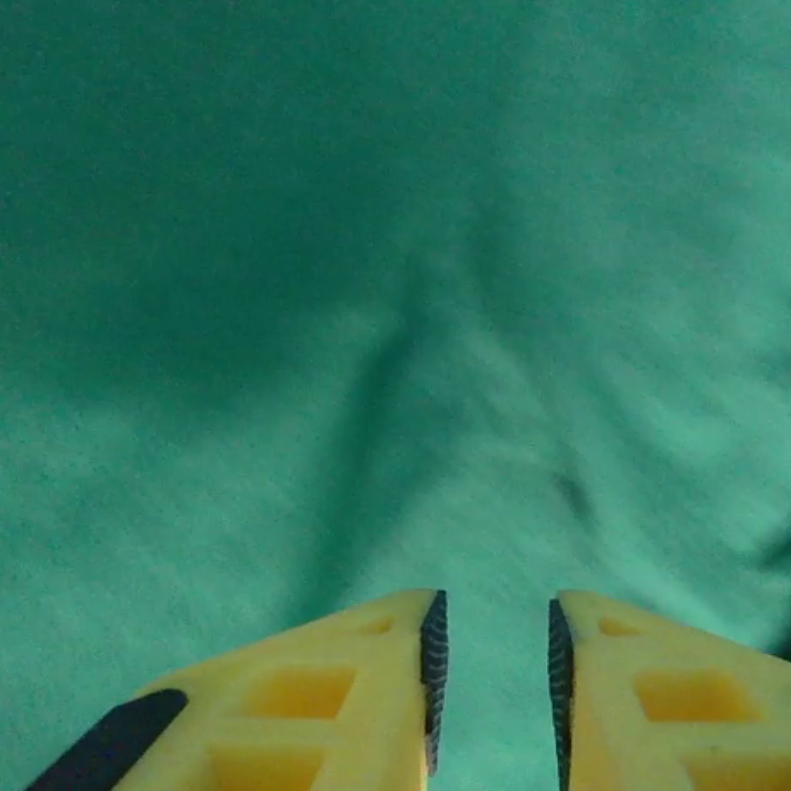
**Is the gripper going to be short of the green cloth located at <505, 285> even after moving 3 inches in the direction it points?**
no

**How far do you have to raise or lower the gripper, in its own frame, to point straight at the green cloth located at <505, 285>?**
1.1 inches up

